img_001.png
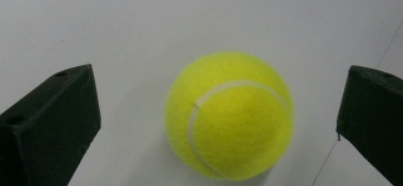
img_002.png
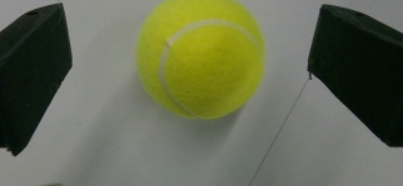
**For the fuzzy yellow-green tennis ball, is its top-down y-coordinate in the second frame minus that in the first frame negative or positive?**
negative

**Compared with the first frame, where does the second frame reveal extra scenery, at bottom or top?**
bottom

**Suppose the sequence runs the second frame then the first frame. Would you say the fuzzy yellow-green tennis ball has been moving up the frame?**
no

